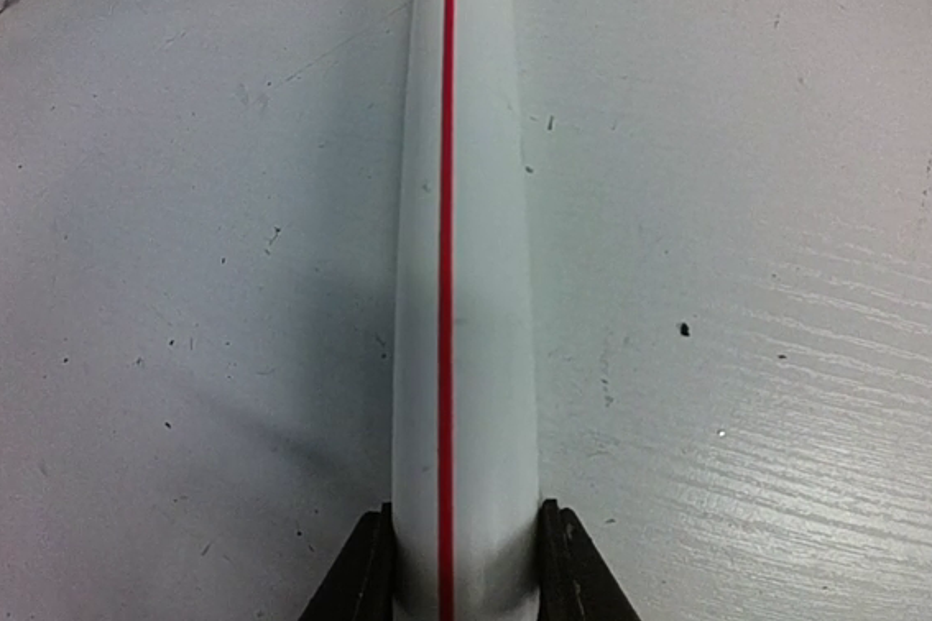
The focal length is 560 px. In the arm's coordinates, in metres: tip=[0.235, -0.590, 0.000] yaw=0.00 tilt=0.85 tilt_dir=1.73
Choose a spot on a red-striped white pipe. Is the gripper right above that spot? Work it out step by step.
Red-striped white pipe: at (466, 406)
Going straight down, the gripper lands at: (477, 530)
Offset right in the image ≈ -0.001 m
Offset up in the image ≈ 0.023 m
Image right, in the arm's axes = (cos(yaw), sin(yaw)) = (cos(0.00), sin(0.00)) = (1.000, 0.000)
Image up, in the arm's axes = (-sin(yaw), cos(yaw)) = (0.000, 1.000)
Move = offset right × image right + offset up × image up = -0.001 × (1.000, 0.000) + 0.023 × (0.000, 1.000) = (-0.001, 0.023) m
Target = tip + move = (0.235, -0.590) + (-0.001, 0.023) = (0.234, -0.567) m
Distance to move = √((-0.001)² + 0.023²) = 0.023 m
Lined up (within 0.02 m)? 0.023 ≥ 0.02, so no
